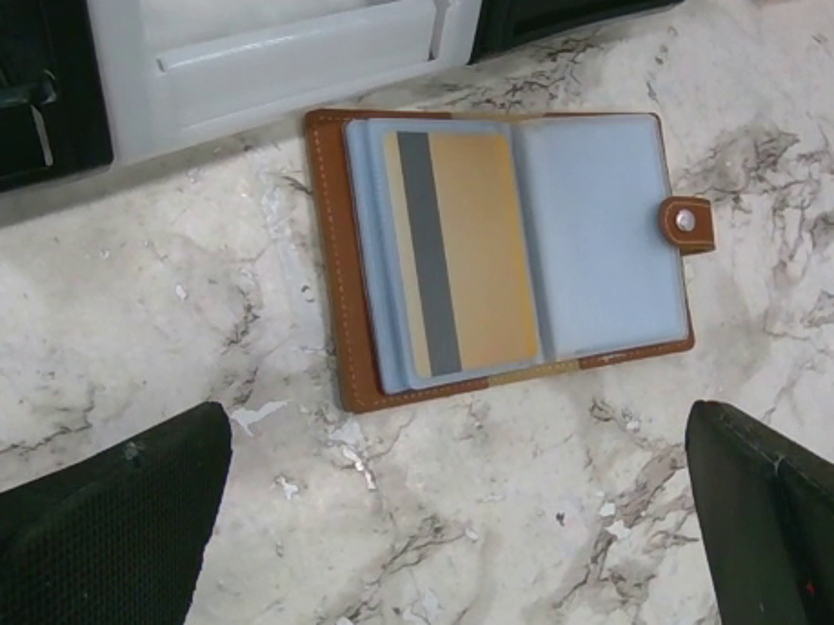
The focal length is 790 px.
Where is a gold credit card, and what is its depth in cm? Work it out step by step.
Position in the image: (469, 309)
Edge pixels: (446, 132), (477, 368)
Apparent size = sqrt((477 - 446)^2 + (368 - 132)^2) = 238 px
Physical size ≈ 8.6 cm
Distance = focal length * physical size / apparent size = 790 * 8.6 / 238 = 28.5 cm
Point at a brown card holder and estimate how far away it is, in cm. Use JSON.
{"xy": [689, 228], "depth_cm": 32.8}
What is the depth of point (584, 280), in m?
0.315
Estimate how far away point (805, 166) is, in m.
0.427
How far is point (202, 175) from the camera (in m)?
0.247
